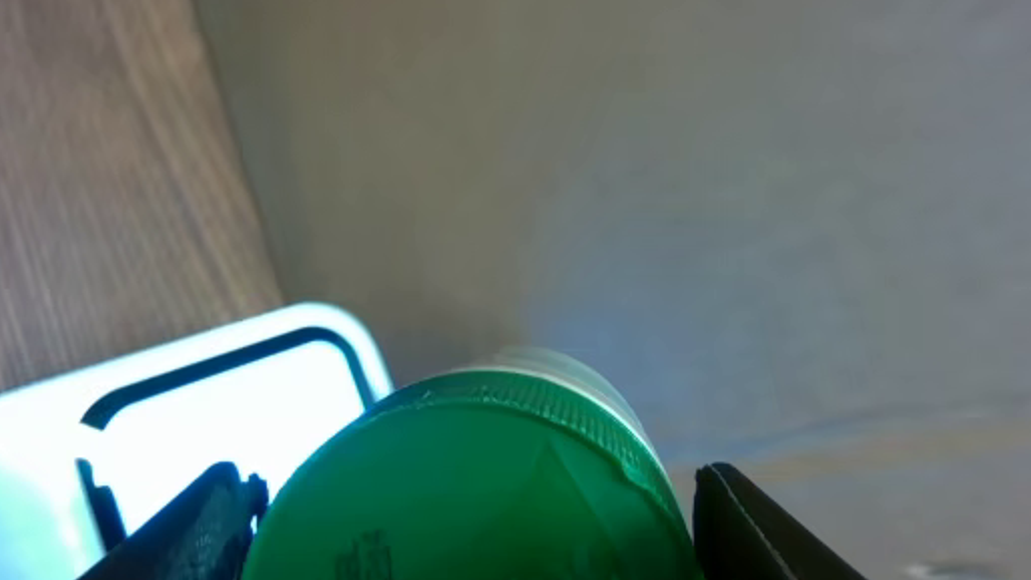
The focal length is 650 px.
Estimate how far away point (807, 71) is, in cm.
18.7
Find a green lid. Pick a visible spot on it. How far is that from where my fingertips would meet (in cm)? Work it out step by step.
Where the fingertips would meet: pixel (492, 501), depth ≈ 9.5 cm
Green lid: pixel (480, 512), depth ≈ 7.5 cm
Forward = object depth - fingertip depth = 7.5 - 9.5 = -2.0 cm
Right of the fingertips ≈ -0.1 cm
Down from the fingertips ≈ -0.6 cm
Straight-line distance = sqrt(forward^2 + right^2 + down^2) = sqrt((-2.0)^2 + (-0.1)^2 + (-0.6)^2) = 2.1 cm
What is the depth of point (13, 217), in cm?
23.9
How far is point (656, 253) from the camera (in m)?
0.22
